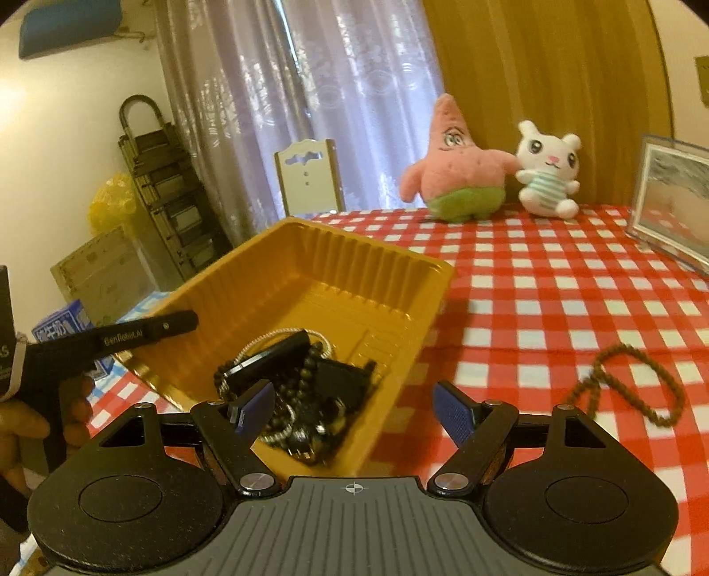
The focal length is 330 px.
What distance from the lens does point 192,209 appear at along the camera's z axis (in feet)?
6.856

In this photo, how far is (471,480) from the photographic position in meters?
0.057

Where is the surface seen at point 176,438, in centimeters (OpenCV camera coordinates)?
(-5.1, 3.8, 8.1)

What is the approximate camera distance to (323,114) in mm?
1473

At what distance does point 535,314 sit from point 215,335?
329mm

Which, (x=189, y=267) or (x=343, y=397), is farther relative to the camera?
(x=189, y=267)

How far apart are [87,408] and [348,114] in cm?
163.3

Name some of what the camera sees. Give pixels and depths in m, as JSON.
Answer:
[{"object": "checked tablecloth", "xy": [554, 275], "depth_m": 0.365}, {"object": "ribbed yellow plastic tray", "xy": [337, 284], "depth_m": 0.396}]

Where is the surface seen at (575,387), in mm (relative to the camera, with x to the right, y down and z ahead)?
(177, 65, 217)

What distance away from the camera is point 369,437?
177 millimetres

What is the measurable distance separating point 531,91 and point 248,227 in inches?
76.60

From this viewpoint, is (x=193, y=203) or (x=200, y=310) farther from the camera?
(x=193, y=203)

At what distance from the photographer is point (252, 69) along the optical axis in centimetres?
143.5

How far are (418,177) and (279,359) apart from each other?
1.487 ft

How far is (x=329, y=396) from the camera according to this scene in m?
0.234

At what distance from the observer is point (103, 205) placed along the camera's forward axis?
1.396m

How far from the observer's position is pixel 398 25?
108.3cm

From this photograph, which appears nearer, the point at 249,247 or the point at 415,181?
the point at 249,247
